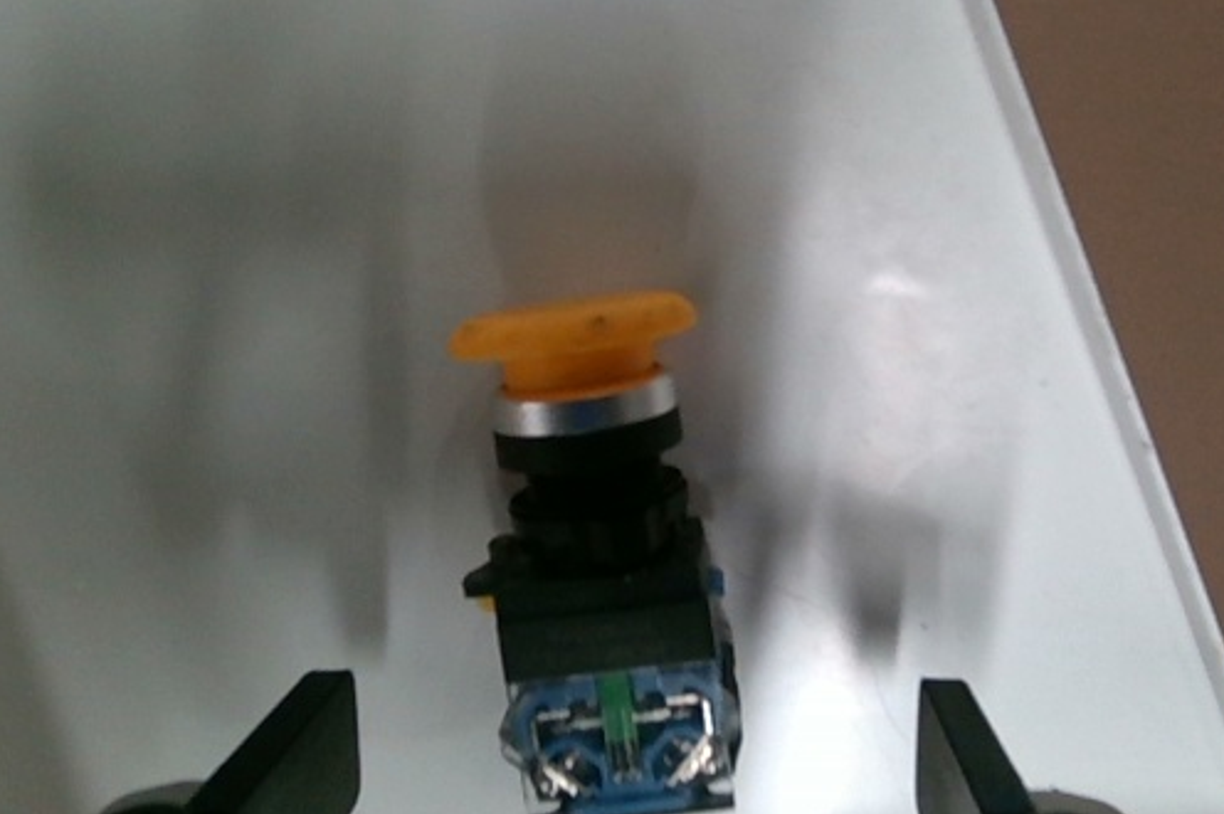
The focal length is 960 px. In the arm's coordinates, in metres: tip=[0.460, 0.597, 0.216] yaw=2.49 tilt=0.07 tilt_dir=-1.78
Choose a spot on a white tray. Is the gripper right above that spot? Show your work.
White tray: pixel (210, 80)
Going straight down, the gripper lands at: (646, 701)
Error right in the picture ≈ -0.076 m
Error up in the picture ≈ 0.108 m
Picture right, in the arm's axes = (cos(yaw), sin(yaw)) = (cos(2.49), sin(2.49)) = (-0.795, 0.606)
Picture up, in the arm's axes = (-sin(yaw), cos(yaw)) = (-0.606, -0.795)
Move = error right · picture right + error up · picture up = -0.076 · (-0.795, 0.606) + 0.108 · (-0.606, -0.795) = (-0.005, -0.132) m
New position = tip + move = (0.460, 0.597) + (-0.005, -0.132) = (0.455, 0.465) m
Length of the move = √((-0.005)² + (-0.132)²) = 0.132 m
Lined up (within 0.02 m)? 0.132 ≥ 0.02, so no
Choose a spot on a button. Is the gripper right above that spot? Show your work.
Button: pixel (608, 598)
Going straight down, the gripper lands at: (646, 701)
Error right in the picture ≈ -0.005 m
Error up in the picture ≈ 0.021 m
Picture right, in the arm's axes = (cos(yaw), sin(yaw)) = (cos(2.49), sin(2.49)) = (-0.795, 0.606)
Picture up, in the arm's axes = (-sin(yaw), cos(yaw)) = (-0.606, -0.795)
Move = error right · picture right + error up · picture up = -0.005 · (-0.795, 0.606) + 0.021 · (-0.606, -0.795) = (-0.009, -0.020) m
New position = tip + move = (0.460, 0.597) + (-0.009, -0.020) = (0.451, 0.577) m
Length of the move = √((-0.009)² + (-0.020)²) = 0.022 m
Lined up (within 0.02 m)? 0.022 ≥ 0.02, so no
